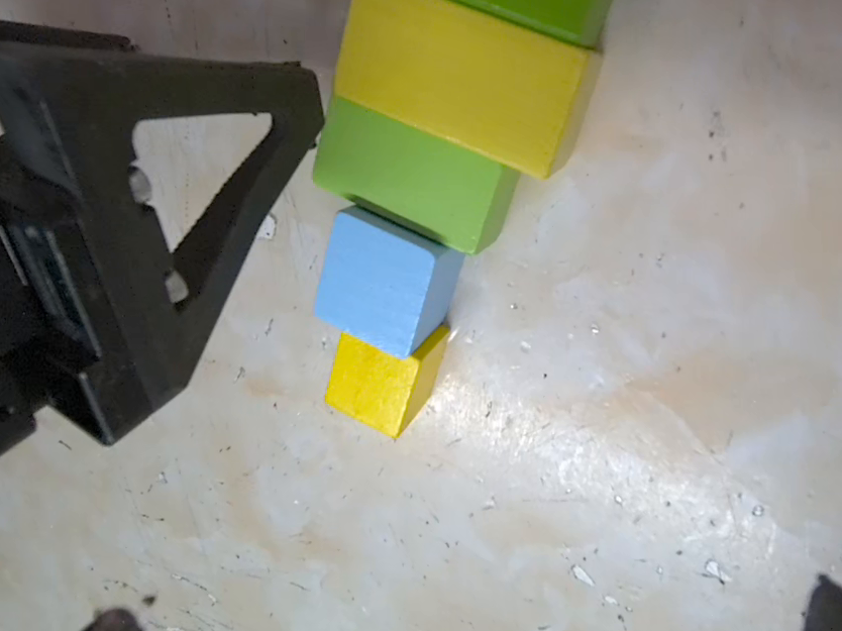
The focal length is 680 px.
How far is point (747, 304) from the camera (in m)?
0.18
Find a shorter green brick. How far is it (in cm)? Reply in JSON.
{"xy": [441, 190], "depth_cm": 17.6}
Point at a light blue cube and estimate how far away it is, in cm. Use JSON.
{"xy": [388, 283], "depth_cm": 18.1}
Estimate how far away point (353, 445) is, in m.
0.23
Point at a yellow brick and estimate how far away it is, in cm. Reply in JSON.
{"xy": [448, 68], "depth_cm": 16.5}
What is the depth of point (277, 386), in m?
0.23
